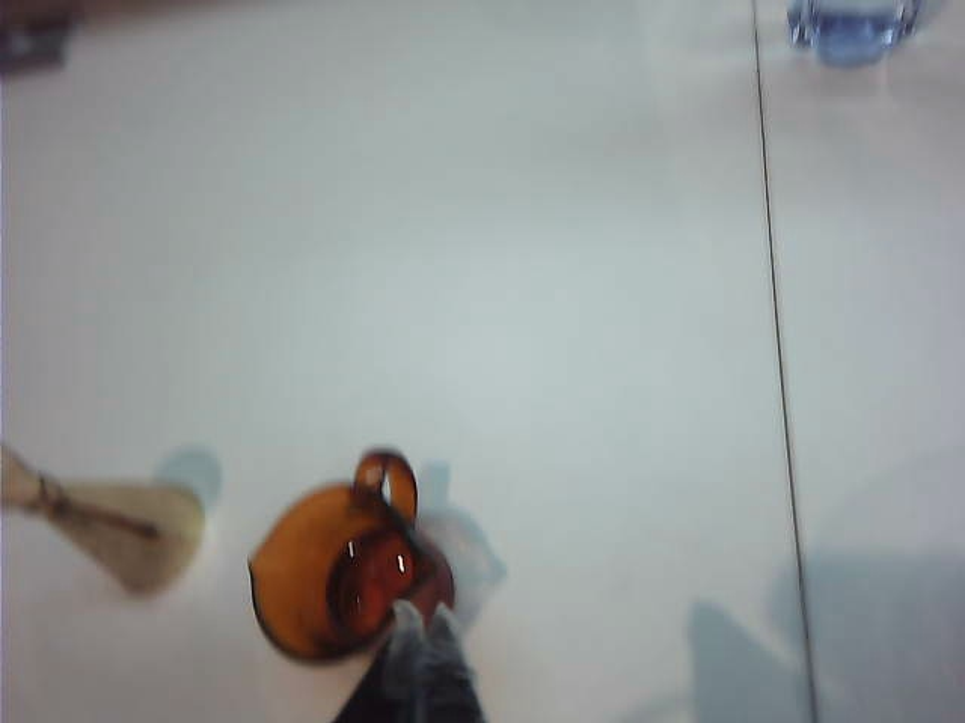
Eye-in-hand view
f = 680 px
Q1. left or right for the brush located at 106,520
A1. Left.

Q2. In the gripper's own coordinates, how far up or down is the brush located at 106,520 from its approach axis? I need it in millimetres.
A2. Down 131 mm.

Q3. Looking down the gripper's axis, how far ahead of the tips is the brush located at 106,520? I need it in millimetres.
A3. 150 mm.

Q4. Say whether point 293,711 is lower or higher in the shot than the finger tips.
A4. Lower.

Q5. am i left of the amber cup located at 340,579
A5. No.

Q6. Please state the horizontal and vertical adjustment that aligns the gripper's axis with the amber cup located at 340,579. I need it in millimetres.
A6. Left 55 mm / down 140 mm.

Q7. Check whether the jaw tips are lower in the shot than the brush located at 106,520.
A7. Yes.

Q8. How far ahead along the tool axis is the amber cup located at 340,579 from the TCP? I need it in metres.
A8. 0.128 m.

